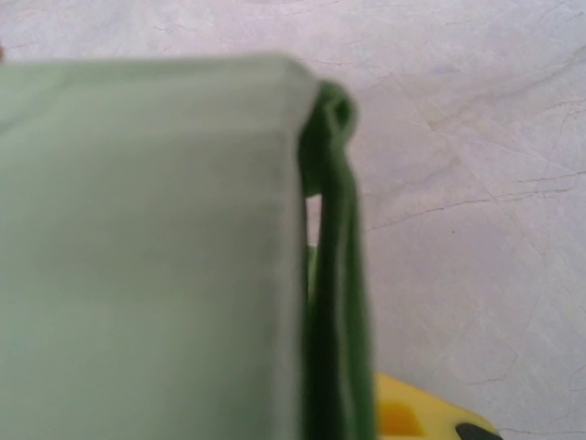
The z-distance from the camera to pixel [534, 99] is 198 mm.
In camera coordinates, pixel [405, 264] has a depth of 180 mm.
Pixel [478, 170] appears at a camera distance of 190 mm.
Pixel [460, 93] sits 208 mm from the camera.
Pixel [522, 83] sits 203 mm from the camera.
